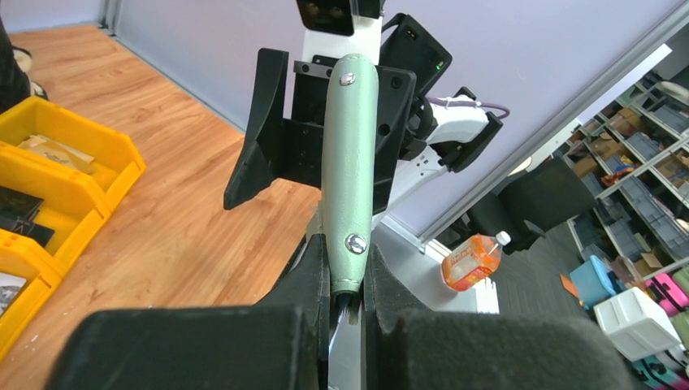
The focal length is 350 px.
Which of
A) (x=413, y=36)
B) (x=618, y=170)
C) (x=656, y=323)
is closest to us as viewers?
(x=413, y=36)

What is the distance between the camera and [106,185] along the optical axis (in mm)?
582

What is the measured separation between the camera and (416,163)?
24.30 inches

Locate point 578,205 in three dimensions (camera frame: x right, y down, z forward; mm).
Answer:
(1466, 42, 2233)

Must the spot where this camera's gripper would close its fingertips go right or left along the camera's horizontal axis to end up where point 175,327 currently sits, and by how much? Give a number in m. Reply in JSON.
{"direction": "left", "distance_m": 0.016}

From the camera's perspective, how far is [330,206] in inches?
4.70

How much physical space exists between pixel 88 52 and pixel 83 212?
18.14 inches

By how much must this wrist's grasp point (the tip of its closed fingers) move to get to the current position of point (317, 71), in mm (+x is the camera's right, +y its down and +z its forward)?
(-24, -111, 106)

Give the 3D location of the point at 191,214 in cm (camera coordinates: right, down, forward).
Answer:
(-29.4, 2.9, 64.5)

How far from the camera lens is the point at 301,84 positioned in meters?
0.266

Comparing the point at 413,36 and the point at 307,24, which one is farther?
the point at 413,36

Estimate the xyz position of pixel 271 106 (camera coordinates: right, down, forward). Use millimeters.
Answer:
(-55, -64, 243)

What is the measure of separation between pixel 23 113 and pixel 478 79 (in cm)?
81.4

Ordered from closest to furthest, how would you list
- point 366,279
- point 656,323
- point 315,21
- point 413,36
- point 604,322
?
point 366,279 < point 315,21 < point 413,36 < point 656,323 < point 604,322

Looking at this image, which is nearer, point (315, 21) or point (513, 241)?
point (315, 21)

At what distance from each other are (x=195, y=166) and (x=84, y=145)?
0.192 meters

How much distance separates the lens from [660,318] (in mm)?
2795

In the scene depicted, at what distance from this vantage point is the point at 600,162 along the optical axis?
15.312 feet

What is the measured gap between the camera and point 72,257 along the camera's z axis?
457 mm

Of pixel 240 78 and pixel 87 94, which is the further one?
pixel 240 78

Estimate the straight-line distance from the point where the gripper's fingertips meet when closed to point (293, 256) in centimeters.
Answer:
59.2

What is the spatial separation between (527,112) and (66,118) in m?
0.874

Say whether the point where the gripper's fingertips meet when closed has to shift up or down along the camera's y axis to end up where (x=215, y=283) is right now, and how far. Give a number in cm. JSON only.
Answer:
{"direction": "down", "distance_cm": 12.4}

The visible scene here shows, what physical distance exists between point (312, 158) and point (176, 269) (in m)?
0.407

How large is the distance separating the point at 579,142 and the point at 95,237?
6.203 metres

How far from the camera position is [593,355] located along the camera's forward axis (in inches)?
1.24

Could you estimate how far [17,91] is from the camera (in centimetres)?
51.7
